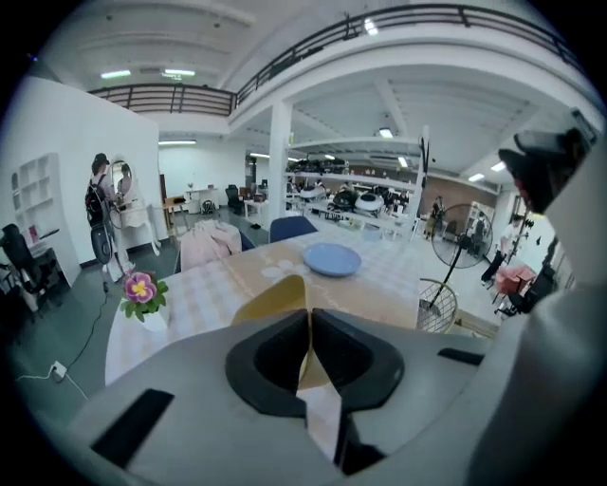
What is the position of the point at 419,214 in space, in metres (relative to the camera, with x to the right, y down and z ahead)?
(4.599, -1.090, 4.899)

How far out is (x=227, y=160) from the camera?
168.18 inches

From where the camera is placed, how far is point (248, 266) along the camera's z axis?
0.522 metres

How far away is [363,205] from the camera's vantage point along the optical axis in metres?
1.507

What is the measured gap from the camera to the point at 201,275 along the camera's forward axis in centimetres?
42.9

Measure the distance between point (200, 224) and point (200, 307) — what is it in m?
0.401

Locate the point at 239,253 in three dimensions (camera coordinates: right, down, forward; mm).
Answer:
(-298, 54, 600)

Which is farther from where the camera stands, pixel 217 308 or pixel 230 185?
pixel 230 185

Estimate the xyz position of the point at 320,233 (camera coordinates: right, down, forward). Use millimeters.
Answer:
(88, -51, 928)

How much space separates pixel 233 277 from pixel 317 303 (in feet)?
0.947

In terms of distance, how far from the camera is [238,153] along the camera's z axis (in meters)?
4.461

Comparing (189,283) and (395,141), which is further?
(395,141)

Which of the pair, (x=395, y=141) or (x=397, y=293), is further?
(x=395, y=141)

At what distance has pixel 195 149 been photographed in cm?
338.2

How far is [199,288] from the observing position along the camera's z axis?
376 millimetres

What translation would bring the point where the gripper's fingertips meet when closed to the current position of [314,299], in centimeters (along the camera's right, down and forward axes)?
(1.5, 11.4, 28.8)

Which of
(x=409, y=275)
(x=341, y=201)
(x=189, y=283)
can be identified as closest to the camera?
(x=189, y=283)

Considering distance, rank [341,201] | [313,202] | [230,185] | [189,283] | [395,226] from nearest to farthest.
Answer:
[189,283]
[395,226]
[341,201]
[313,202]
[230,185]

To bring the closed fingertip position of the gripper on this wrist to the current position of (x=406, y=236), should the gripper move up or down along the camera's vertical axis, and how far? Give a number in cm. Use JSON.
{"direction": "up", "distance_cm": 10.2}

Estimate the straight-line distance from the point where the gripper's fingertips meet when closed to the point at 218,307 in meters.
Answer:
0.347

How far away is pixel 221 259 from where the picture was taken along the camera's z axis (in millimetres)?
539

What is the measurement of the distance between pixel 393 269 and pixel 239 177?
5.763m

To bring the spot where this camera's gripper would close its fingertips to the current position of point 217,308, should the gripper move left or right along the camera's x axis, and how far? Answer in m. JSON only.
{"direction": "left", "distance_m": 0.242}

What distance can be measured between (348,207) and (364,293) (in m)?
1.387

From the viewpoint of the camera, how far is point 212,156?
3852mm

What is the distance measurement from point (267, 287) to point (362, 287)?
12.45 inches

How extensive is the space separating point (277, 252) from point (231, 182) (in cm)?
530.6
